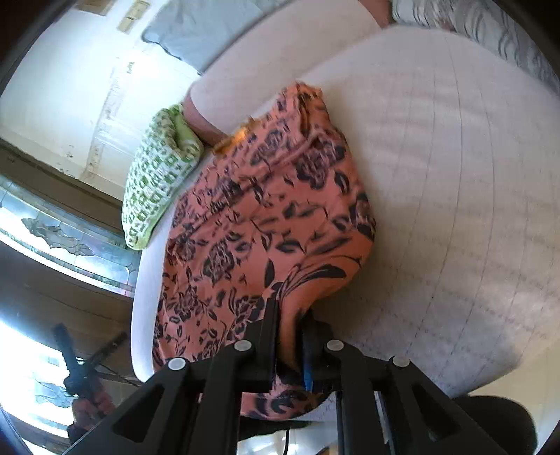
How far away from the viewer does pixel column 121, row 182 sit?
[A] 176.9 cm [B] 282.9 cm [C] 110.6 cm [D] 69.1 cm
[C] 110.6 cm
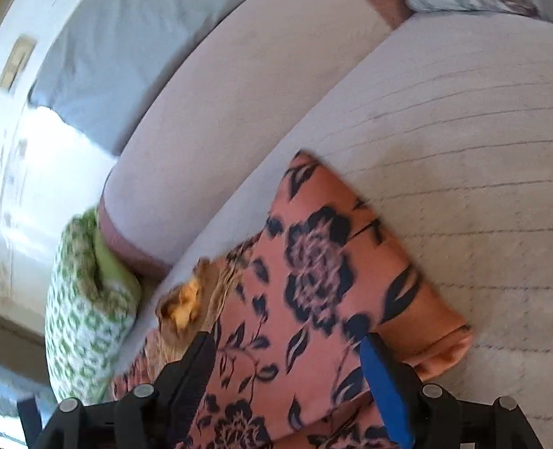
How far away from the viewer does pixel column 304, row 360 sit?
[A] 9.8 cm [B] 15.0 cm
[B] 15.0 cm
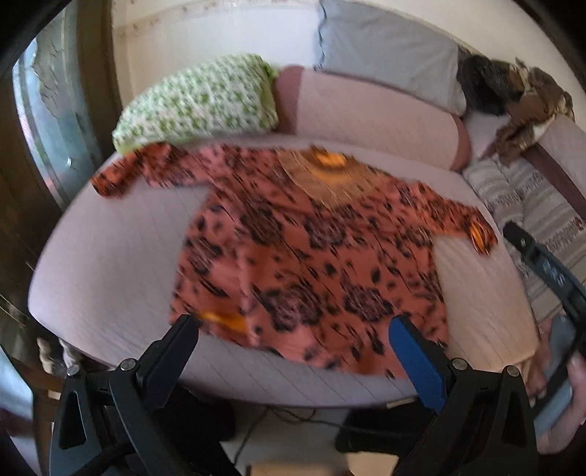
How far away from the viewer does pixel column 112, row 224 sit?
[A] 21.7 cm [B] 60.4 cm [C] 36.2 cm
[C] 36.2 cm
